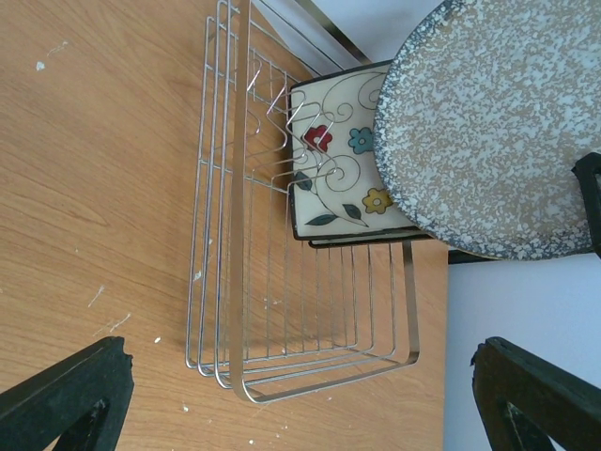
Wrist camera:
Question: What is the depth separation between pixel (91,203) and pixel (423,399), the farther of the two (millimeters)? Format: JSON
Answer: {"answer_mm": 415}

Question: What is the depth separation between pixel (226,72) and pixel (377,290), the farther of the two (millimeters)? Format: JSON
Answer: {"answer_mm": 215}

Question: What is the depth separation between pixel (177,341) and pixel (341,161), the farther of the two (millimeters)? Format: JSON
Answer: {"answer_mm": 108}

